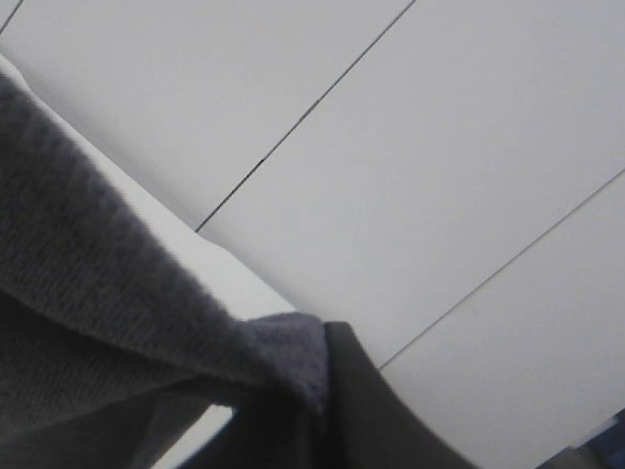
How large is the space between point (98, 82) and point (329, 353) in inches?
24.67

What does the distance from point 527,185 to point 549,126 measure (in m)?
0.07

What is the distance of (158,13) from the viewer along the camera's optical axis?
1.969 ft

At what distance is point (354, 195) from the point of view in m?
0.63

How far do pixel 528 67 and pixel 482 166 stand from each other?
4.43 inches

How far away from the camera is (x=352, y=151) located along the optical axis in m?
0.61

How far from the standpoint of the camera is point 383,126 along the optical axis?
0.60 metres

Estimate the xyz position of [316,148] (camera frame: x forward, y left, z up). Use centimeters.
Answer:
(62.0, -0.4, 10.0)

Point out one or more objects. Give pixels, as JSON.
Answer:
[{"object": "towel", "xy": [279, 354]}]

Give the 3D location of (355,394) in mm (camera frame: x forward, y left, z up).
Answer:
(87, -7, -26)

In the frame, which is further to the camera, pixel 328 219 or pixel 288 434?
pixel 328 219

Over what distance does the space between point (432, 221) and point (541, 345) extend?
205mm

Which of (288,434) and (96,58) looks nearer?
(288,434)

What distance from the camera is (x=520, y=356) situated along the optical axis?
0.67 metres

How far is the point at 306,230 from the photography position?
25.81 inches

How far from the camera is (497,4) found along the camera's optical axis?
1.788 ft

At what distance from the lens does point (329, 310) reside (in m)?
0.69
